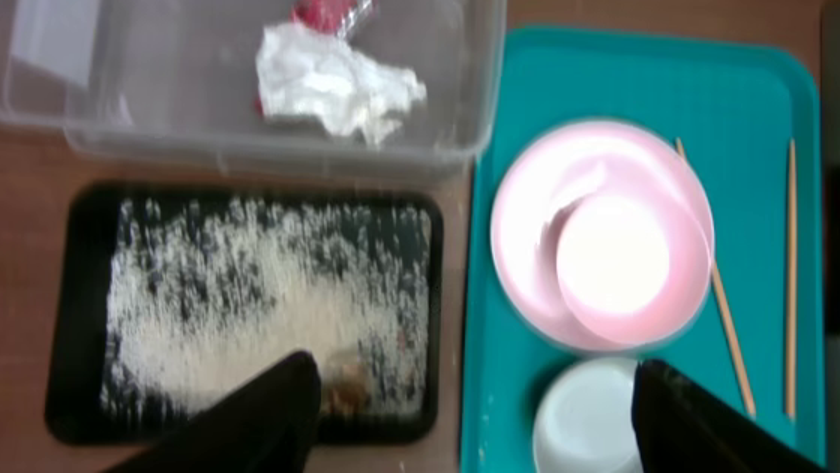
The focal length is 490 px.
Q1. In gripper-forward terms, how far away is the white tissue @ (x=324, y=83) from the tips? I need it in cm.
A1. 29.5 cm

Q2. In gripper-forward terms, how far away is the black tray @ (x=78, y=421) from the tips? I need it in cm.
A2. 18.2 cm

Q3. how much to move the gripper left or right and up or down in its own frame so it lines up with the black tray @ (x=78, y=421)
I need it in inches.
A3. 11.8 in left, 9.2 in down

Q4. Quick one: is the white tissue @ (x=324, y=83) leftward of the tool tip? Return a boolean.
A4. True

